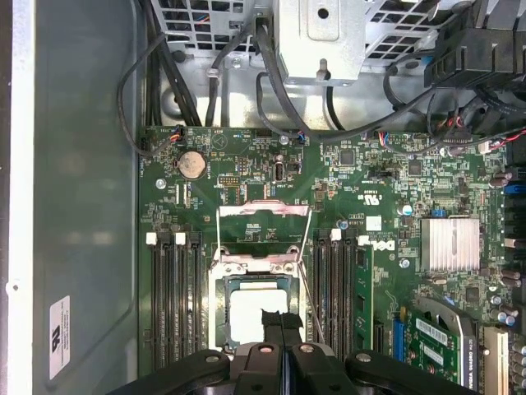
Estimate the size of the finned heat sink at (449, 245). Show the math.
Actual size ~ 4.8 cm
Edges: (422, 245), (479, 245)
Size in the image = 479 - 422 = 57 px
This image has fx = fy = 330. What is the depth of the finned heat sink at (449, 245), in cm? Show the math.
Distance from the camera = focal length * actual size / size in the image = 330 * 4.8 / 57 = 27.8 cm
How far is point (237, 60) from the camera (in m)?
0.269
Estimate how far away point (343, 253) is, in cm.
26.1
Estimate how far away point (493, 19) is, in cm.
19.6
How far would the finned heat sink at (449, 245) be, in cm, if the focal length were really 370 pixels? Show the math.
Distance from the camera = focal length * actual size / size in the image = 370 * 4.8 / 57 = 31.2 cm
